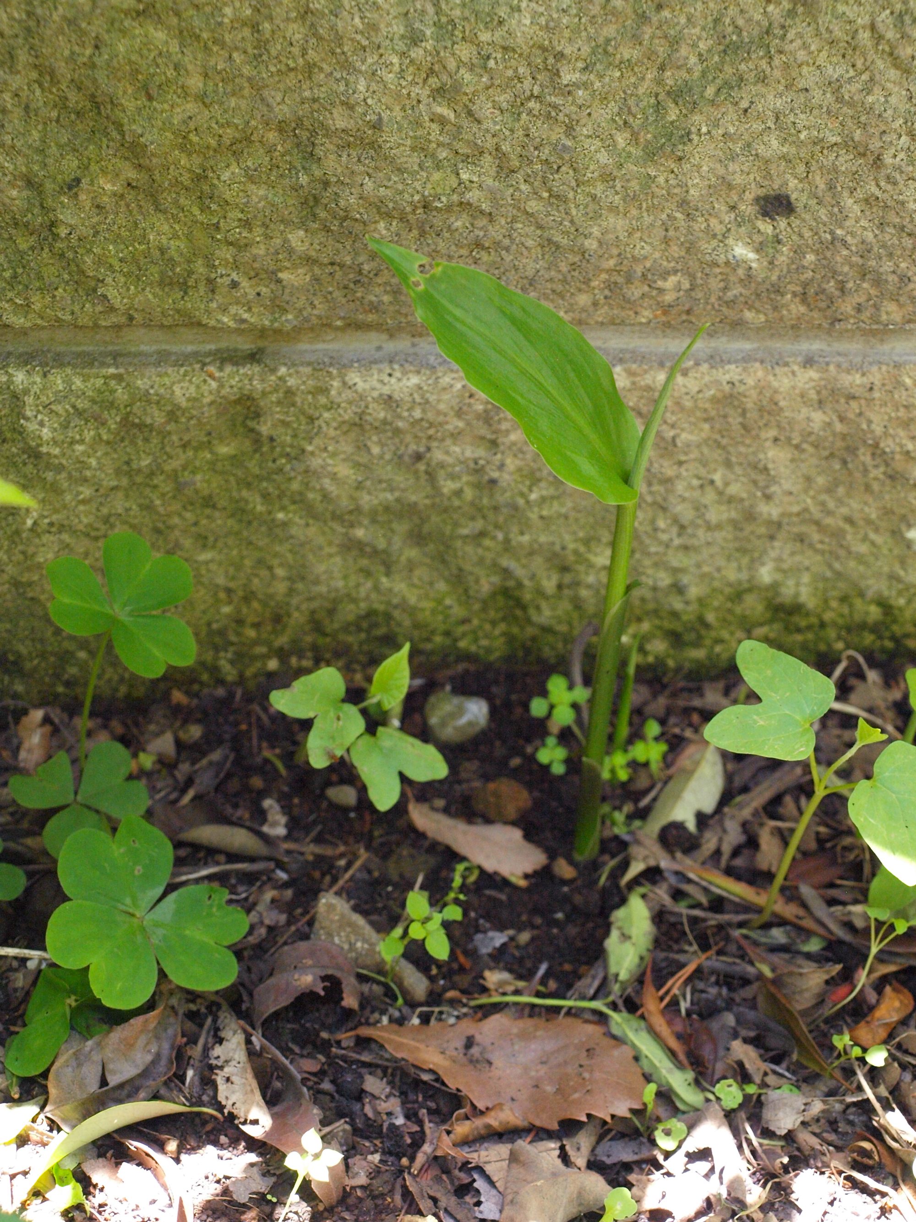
[request] For this image, determine the depth of the green plant stem near [605, 687]. Report lengths in cm. Use a full sentence.
[reply] The photo places the green plant stem near [605, 687] at a depth of 37.3cm.
[request] What's the distance to pixel [235, 319] from the camera position in cm? Use a full sentence.
[reply] From where the picture was taken, pixel [235, 319] is about 37.0cm away.
[request] please estimate depth for the gray stone near [364, 945]
Report lengths in cm. Use a full sentence.
[reply] The range from the camera to the gray stone near [364, 945] is 37.3cm.
[request] Which has more distance from the camera: pixel [319, 559] or pixel [601, 62]? Use a full sentence.
[reply] For pixel [601, 62] versus pixel [319, 559], the deeper object is pixel [319, 559].
[request] Estimate the distance between the camera and the curled dry leaf near [524, 1065]. Report lengths in cm. Use a full sentence.
[reply] The camera's distance to the curled dry leaf near [524, 1065] comes out to 34.8cm.
[request] Measure the gray stone near [364, 945] to the curled dry leaf near [524, 1065], straight line. Report lengths in cm. Use a full sentence.
[reply] The distance separating the gray stone near [364, 945] and the curled dry leaf near [524, 1065] is roughly 5.7cm.
